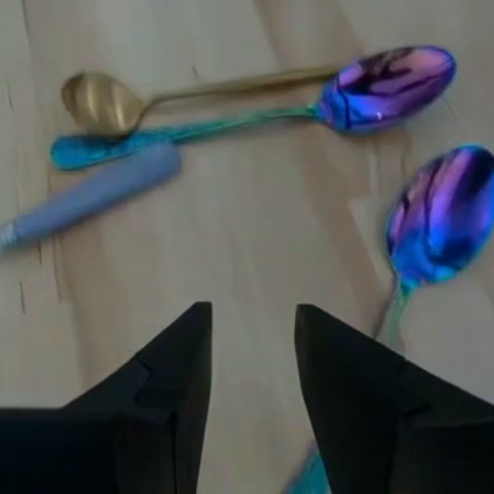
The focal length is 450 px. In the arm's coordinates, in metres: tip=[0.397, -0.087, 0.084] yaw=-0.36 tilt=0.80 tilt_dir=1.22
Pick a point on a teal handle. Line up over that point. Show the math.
Teal handle: at (78, 151)
Spot straight below the gripper: (249, 385)
Gap right in the picture ~ -0.084 m
Gap up in the picture ~ 0.113 m
Picture right, in the arm's axes = (cos(yaw), sin(yaw)) = (cos(-0.36), sin(-0.36)) = (0.936, -0.352)
Picture up, in the arm's axes = (-sin(yaw), cos(yaw)) = (0.352, 0.936)
Move = gap right * picture right + gap up * picture up = -0.084 * (0.936, -0.352) + 0.113 * (0.352, 0.936) = (-0.039, 0.135) m
Goal = tip + move = (0.397, -0.087) + (-0.039, 0.135) = (0.358, 0.048) m
Distance to move = sqrt((-0.039)**2 + 0.135**2) = 0.141 m
Lined up before moving (within 0.02 m)? 0.141 >= 0.02, so no
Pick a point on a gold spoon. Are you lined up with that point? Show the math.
Gold spoon: at (106, 109)
Spot straight below the gripper: (249, 385)
Gap right in the picture ~ -0.068 m
Gap up in the picture ~ 0.128 m
Picture right, in the arm's axes = (cos(yaw), sin(yaw)) = (cos(-0.36), sin(-0.36)) = (0.936, -0.352)
Picture up, in the arm's axes = (-sin(yaw), cos(yaw)) = (0.352, 0.936)
Move = gap right * picture right + gap up * picture up = -0.068 * (0.936, -0.352) + 0.128 * (0.352, 0.936) = (-0.019, 0.144) m
Goal = tip + move = (0.397, -0.087) + (-0.019, 0.144) = (0.378, 0.057) m
Distance to move = sqrt((-0.019)**2 + 0.144**2) = 0.145 m
Lined up (within 0.02 m)? 0.145 >= 0.02, so no
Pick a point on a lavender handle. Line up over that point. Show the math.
Lavender handle: at (150, 166)
Spot straight below the gripper: (249, 385)
Gap right in the picture ~ -0.047 m
Gap up in the picture ~ 0.102 m
Picture right, in the arm's axes = (cos(yaw), sin(yaw)) = (cos(-0.36), sin(-0.36)) = (0.936, -0.352)
Picture up, in the arm's axes = (-sin(yaw), cos(yaw)) = (0.352, 0.936)
Move = gap right * picture right + gap up * picture up = -0.047 * (0.936, -0.352) + 0.102 * (0.352, 0.936) = (-0.008, 0.112) m
Goal = tip + move = (0.397, -0.087) + (-0.008, 0.112) = (0.389, 0.025) m
Distance to move = sqrt((-0.008)**2 + 0.112**2) = 0.112 m
Lined up before moving (within 0.02 m)? 0.112 >= 0.02, so no
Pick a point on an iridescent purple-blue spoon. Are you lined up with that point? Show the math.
Iridescent purple-blue spoon: at (390, 84)
Spot straight below the gripper: (249, 385)
Gap right in the picture ~ 0.070 m
Gap up in the picture ~ 0.134 m
Picture right, in the arm's axes = (cos(yaw), sin(yaw)) = (cos(-0.36), sin(-0.36)) = (0.936, -0.352)
Picture up, in the arm's axes = (-sin(yaw), cos(yaw)) = (0.352, 0.936)
Move = gap right * picture right + gap up * picture up = 0.070 * (0.936, -0.352) + 0.134 * (0.352, 0.936) = (0.113, 0.101) m
Goal = tip + move = (0.397, -0.087) + (0.113, 0.101) = (0.510, 0.014) m
Distance to move = sqrt(0.113**2 + 0.101**2) = 0.152 m
Lined up (within 0.02 m)? 0.152 >= 0.02, so no
